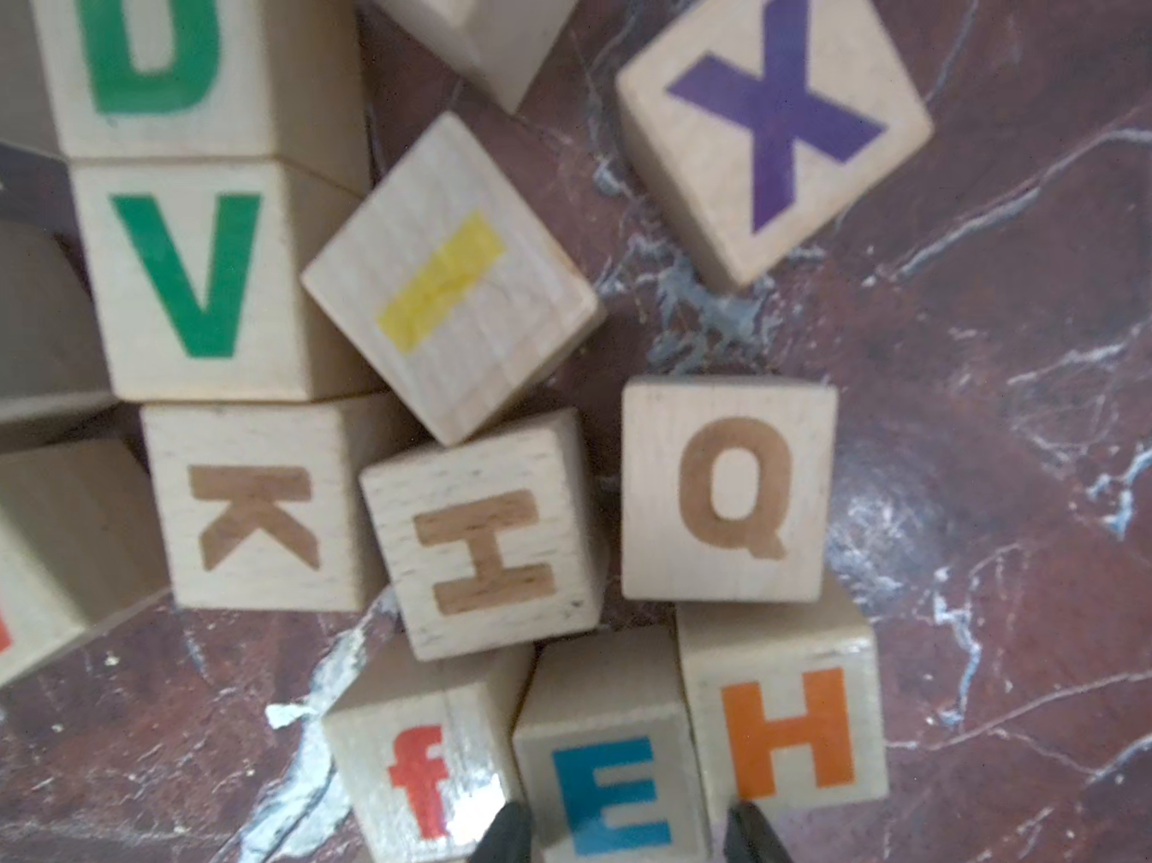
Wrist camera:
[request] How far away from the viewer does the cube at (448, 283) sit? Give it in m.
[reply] 0.078 meters, roughly.
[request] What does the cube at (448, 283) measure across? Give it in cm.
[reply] Best guess: 2.9 centimeters.
